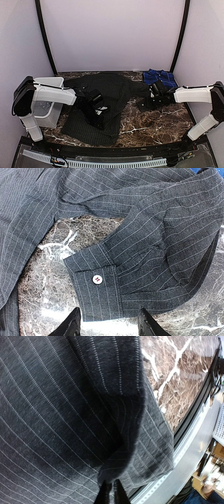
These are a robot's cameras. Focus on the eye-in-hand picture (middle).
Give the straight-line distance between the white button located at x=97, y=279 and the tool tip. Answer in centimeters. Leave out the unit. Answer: 5.0
